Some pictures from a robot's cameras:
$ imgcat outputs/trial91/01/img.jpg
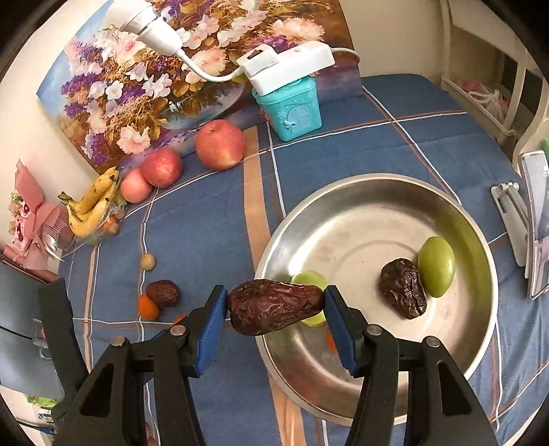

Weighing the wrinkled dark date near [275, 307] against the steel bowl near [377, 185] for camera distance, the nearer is the wrinkled dark date.
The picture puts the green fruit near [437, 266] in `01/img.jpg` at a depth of 5 inches.
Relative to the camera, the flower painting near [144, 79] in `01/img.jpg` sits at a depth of 9 inches.
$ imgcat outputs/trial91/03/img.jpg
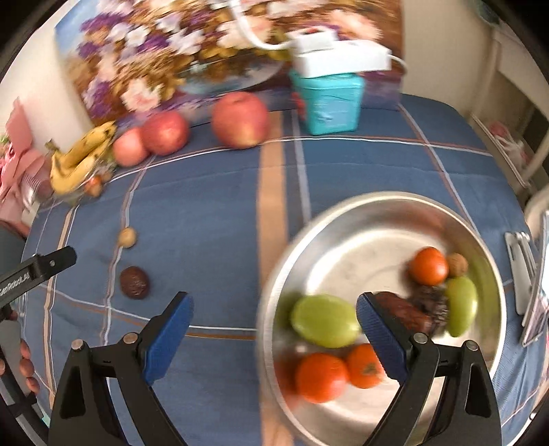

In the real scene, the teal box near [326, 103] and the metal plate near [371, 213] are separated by 6 inches, point to point.
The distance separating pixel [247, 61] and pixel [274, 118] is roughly 4 inches.
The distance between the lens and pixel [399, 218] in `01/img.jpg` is 8 inches.
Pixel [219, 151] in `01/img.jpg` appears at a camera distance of 11 inches.
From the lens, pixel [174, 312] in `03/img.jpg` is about 3 inches away.
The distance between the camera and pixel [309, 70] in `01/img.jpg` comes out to 8 inches.
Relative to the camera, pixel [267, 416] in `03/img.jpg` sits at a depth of 5 inches.
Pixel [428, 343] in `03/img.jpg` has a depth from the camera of 2 inches.
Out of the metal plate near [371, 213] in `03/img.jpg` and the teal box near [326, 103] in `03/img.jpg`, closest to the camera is the metal plate.
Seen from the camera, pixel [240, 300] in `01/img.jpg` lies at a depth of 4 inches.
